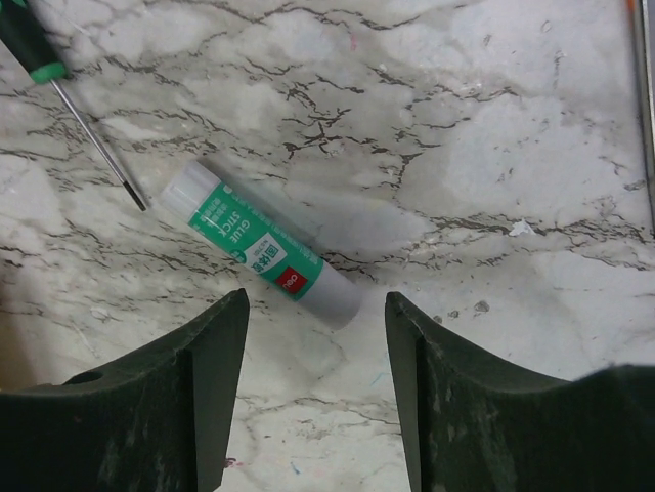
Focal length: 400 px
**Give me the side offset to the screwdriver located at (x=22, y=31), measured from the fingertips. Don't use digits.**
Left by nine centimetres.

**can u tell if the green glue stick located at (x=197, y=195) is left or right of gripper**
Left.

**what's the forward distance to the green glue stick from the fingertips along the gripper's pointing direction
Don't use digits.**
Two centimetres.

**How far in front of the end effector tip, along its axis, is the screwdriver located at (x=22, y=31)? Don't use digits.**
Five centimetres.

